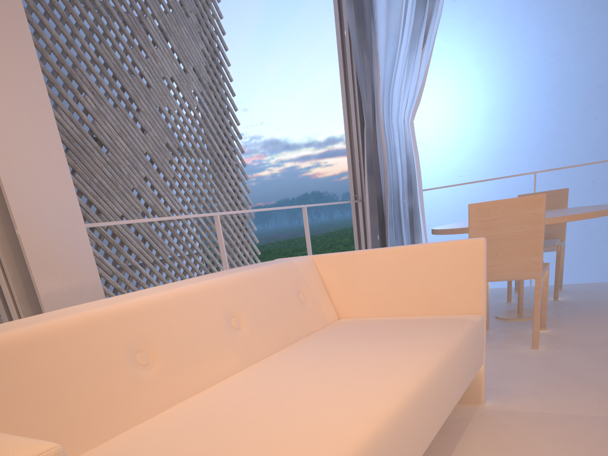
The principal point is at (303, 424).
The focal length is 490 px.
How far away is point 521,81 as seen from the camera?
6834 millimetres

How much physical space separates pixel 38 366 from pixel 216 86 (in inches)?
178

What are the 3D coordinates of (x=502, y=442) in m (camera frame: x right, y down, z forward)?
(0.37, 0.03, 0.90)

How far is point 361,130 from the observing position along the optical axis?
7.53 ft

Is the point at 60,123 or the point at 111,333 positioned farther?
the point at 60,123

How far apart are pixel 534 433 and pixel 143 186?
3327 millimetres

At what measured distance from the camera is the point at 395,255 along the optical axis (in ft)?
3.40

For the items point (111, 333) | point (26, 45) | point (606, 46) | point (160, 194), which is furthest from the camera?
point (606, 46)

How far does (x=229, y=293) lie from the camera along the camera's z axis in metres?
0.87

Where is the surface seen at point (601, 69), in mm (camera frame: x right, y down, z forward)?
(3883, -4642, 6384)

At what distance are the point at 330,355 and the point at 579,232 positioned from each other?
8.01 m

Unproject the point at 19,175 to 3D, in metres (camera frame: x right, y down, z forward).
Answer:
(-0.53, -0.46, 0.90)

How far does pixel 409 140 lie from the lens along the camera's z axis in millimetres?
2210

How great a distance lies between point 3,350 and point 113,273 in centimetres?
292

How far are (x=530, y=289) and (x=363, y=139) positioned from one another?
1.06 m

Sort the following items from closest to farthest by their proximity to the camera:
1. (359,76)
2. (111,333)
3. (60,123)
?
(111,333) < (359,76) < (60,123)

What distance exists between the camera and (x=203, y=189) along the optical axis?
3.97 metres

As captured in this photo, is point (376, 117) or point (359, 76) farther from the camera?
point (376, 117)

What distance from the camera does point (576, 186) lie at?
6.99m

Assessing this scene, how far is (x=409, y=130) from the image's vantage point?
7.21 ft

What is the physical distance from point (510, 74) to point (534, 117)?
0.67 metres

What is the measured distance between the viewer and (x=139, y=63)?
3.28m

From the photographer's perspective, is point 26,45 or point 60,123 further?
point 60,123
